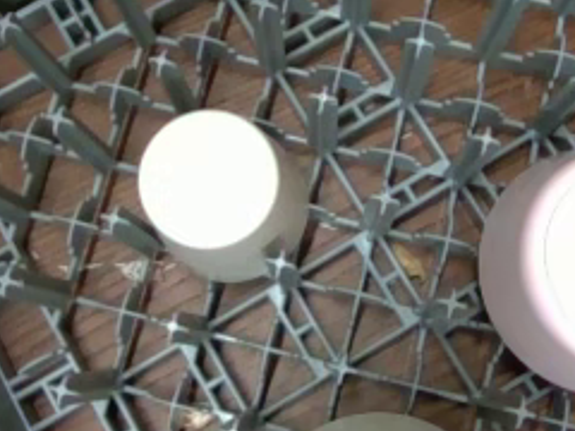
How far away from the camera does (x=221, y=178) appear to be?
314 millimetres

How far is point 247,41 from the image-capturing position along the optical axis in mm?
443

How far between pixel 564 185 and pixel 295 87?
0.164 m

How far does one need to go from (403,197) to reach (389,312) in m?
0.062

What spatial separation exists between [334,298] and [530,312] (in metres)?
0.115

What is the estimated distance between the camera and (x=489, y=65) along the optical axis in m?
0.430

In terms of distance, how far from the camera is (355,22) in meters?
0.426

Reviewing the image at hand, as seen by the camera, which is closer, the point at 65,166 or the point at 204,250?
the point at 204,250

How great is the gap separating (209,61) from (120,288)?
0.447ft

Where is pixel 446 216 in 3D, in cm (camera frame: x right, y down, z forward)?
(8.6, 0.1, 41.6)

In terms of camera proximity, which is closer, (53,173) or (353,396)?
(353,396)

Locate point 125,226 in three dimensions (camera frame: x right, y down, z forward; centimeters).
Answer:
(-8.1, 0.5, 39.8)

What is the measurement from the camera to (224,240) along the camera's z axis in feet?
1.025

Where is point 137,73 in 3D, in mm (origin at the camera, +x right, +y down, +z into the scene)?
(-83, -80, 438)

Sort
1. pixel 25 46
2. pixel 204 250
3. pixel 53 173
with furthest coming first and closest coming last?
pixel 53 173, pixel 25 46, pixel 204 250

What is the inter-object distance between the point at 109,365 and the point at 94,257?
0.058 m

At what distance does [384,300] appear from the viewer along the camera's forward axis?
0.406 meters

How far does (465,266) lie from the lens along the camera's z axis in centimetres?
41.2

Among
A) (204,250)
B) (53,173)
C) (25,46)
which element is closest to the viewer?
(204,250)

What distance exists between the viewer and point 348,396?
0.403m

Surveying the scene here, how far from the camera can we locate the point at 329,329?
41.1 cm

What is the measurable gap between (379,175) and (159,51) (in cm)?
14.4

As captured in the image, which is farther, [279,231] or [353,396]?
[353,396]
